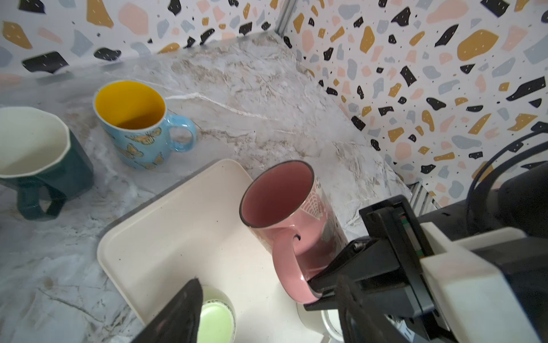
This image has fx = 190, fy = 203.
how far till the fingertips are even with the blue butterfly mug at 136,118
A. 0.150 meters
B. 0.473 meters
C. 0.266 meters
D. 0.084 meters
C. 0.266 meters
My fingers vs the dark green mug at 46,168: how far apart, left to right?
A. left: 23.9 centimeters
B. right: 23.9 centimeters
A. left: 23.9 centimeters
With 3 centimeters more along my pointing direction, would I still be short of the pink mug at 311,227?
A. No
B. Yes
B. Yes
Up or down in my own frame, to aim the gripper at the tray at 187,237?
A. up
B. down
B. down
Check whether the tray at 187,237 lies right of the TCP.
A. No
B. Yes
A. No
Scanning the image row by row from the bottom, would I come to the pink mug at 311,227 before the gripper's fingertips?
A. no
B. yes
A. no
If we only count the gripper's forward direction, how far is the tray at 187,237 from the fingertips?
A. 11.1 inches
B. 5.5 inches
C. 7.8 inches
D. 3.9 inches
C. 7.8 inches
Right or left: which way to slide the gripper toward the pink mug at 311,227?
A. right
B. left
A. right
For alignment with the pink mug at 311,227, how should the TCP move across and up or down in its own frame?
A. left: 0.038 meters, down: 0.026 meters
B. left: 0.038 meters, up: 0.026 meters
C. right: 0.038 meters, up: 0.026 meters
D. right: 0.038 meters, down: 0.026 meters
D. right: 0.038 meters, down: 0.026 meters
